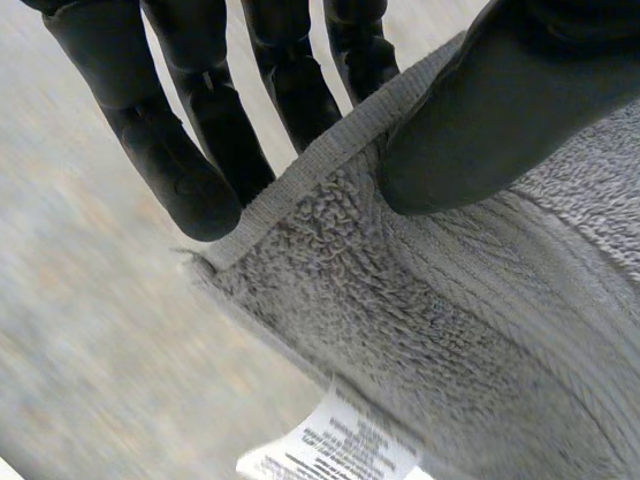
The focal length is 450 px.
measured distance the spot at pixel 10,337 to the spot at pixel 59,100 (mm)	299
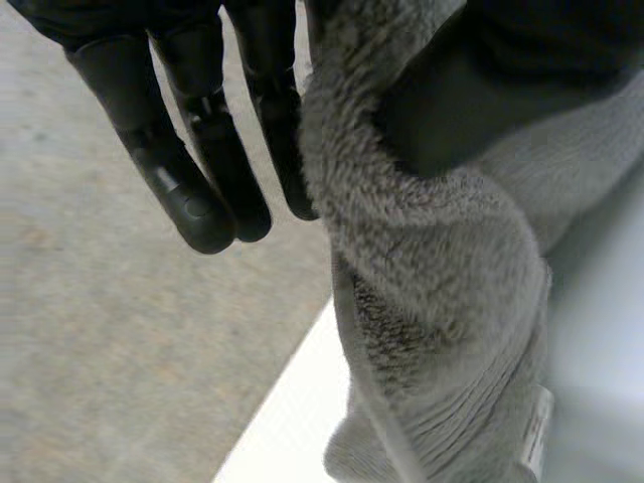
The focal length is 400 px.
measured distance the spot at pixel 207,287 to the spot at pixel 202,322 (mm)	54
